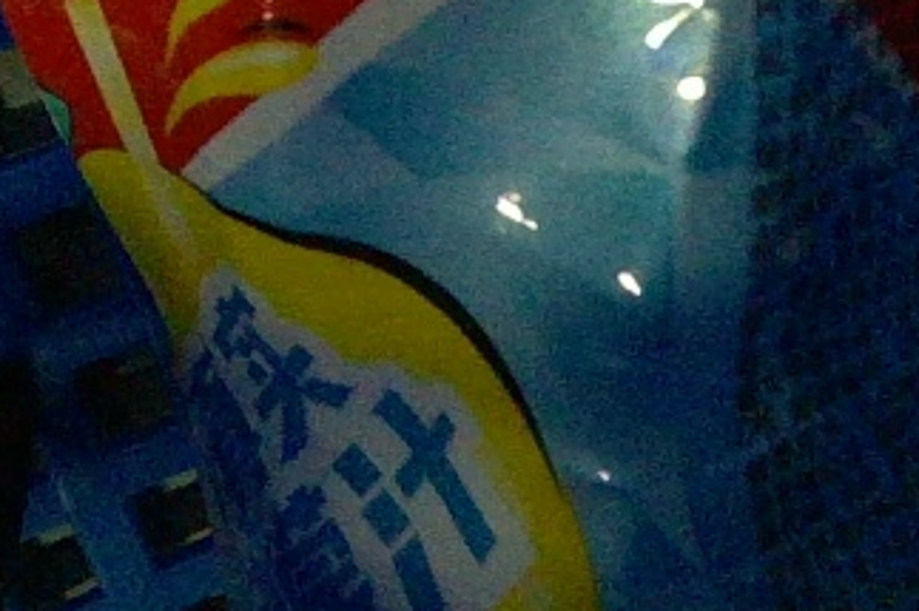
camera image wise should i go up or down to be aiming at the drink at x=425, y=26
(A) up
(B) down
(A)
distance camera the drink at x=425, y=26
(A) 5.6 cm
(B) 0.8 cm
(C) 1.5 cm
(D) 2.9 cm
(A)
